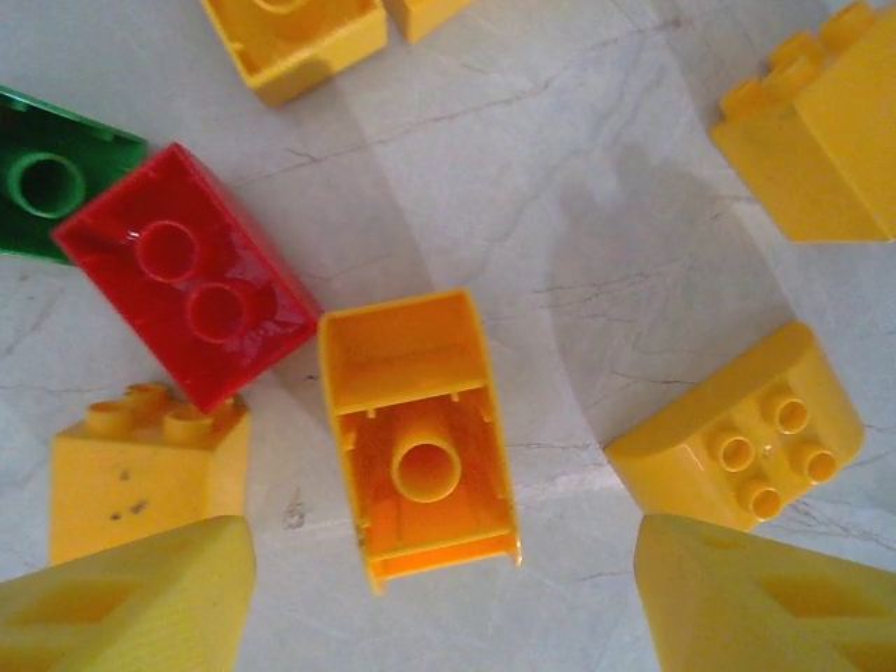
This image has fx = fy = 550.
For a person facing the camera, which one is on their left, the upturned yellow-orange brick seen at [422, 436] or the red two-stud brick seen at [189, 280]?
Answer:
the upturned yellow-orange brick
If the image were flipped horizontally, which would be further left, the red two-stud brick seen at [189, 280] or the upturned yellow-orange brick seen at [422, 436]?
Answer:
the upturned yellow-orange brick
